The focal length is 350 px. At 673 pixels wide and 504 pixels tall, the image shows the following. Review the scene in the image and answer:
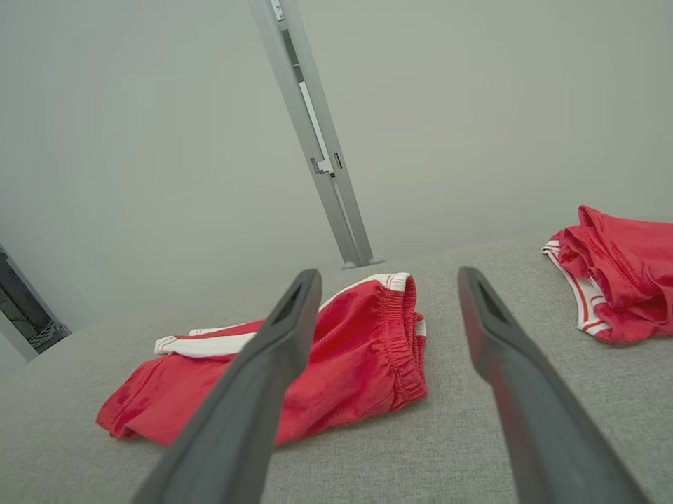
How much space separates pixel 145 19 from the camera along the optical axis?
709 mm

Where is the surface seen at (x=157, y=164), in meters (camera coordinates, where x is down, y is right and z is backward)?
(-0.204, -0.411, -0.851)

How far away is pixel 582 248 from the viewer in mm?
328

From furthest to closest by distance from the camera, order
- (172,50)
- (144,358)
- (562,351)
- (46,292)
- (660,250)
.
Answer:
(46,292), (172,50), (144,358), (660,250), (562,351)

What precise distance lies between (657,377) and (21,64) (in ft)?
3.968

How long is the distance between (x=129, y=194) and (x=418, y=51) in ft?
2.468

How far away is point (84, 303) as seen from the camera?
1127 mm

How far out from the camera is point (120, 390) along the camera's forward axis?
0.361 metres

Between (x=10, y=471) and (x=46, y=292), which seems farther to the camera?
(x=46, y=292)

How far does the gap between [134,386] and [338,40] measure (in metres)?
0.634

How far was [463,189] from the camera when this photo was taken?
71.6 centimetres

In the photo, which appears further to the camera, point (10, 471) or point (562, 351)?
point (10, 471)

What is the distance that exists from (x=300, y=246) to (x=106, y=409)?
56.4cm

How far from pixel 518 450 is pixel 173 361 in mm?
413

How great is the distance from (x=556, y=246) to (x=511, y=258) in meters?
0.054

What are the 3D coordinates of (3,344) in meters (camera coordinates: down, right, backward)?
(0.224, -0.809, -0.903)

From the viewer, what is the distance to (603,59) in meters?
0.556

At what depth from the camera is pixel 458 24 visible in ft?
1.927

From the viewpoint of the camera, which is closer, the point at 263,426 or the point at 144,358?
the point at 263,426

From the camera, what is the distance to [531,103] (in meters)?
0.615

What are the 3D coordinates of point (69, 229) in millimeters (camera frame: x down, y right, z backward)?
(-61, -716, -1002)

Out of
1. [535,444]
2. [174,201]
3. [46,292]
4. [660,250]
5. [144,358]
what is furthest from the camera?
[46,292]

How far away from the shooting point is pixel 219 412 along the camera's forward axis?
67mm
